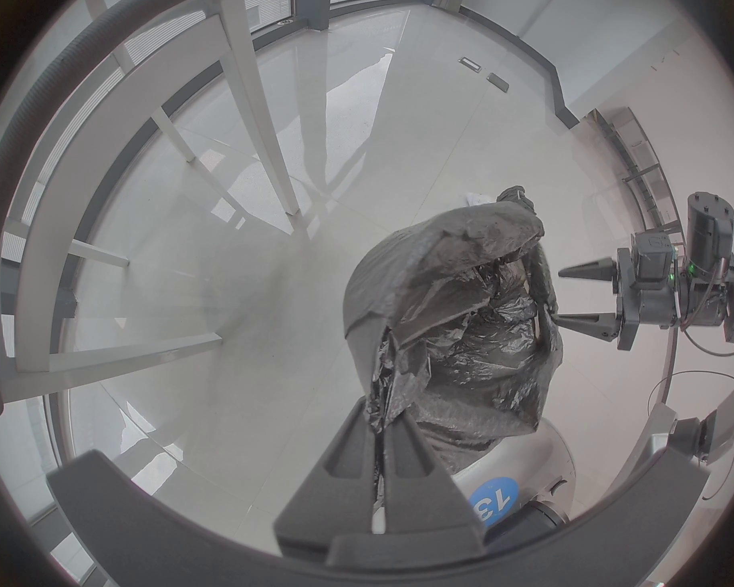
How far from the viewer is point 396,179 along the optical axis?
0.47 m

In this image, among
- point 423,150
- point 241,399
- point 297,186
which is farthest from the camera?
point 423,150

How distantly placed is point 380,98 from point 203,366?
0.88m

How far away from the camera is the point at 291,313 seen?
1.353ft

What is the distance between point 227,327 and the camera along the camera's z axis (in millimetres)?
388

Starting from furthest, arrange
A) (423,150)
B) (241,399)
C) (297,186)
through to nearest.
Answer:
(423,150), (297,186), (241,399)

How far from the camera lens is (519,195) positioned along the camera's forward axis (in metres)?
0.34

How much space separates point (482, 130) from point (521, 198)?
0.45 metres

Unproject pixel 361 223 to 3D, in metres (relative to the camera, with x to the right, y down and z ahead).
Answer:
(-0.012, -0.157, 0.452)

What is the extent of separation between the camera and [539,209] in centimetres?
55.2

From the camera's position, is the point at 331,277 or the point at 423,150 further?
the point at 423,150

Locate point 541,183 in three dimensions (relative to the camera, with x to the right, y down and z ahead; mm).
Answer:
(657, -415, 571)

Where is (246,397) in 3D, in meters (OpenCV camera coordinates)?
(-0.259, 0.223, 0.382)

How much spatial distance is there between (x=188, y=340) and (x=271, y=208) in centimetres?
31.8

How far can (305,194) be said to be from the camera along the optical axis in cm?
43.7

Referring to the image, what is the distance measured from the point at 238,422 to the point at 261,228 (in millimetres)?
434

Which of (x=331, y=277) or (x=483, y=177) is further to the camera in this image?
(x=483, y=177)

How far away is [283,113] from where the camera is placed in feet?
1.46

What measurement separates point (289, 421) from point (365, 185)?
1.843 feet

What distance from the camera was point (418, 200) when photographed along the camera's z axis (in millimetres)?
478

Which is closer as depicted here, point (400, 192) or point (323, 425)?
point (323, 425)

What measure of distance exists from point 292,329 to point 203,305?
0.21m

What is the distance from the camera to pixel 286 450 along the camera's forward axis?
1.259ft
